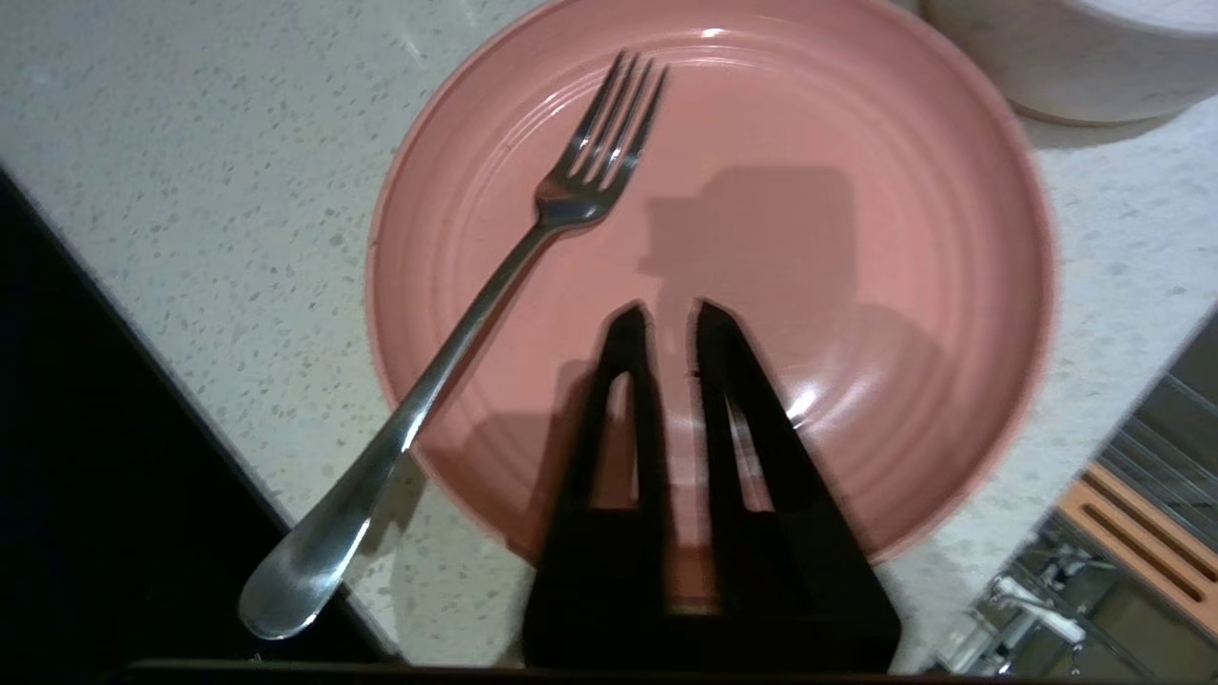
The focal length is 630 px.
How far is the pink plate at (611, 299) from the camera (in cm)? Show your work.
Actual size ≈ 19.2 cm
Opposite edges: (366, 299), (1054, 299)
Apparent size = 1054 - 366 = 688 px
Depth = focal length * actual size / apparent size = 630 * 19.2 / 688 = 17.6 cm
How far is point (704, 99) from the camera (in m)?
0.20
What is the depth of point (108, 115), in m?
0.24
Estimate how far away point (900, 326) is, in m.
0.18
